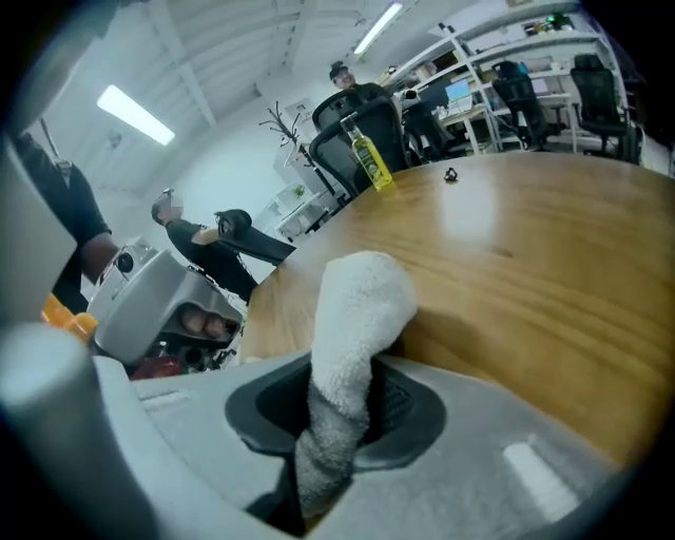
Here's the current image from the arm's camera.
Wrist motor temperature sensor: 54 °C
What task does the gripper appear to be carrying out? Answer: Wiping the table with a cloth
point 346,390 vs point 245,201, which is further away
Return JSON. Answer: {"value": "point 245,201"}
What distance is point 466,275 from the camera at, in cm? Return JSON. Answer: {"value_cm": 11.4}
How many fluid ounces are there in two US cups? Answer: 16 fluid ounces
Which has the larger depth value, point 292,326 or the cloth at 354,307? Return JSON. Answer: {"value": "point 292,326"}
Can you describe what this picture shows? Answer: A gripper holds a white and grey cloth at a wooden table with a bottle of yellow liquid on it, while people and office chairs are visible in the room behind.
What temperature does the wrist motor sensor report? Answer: 54 °C
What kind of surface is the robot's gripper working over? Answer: A wooden tabletop
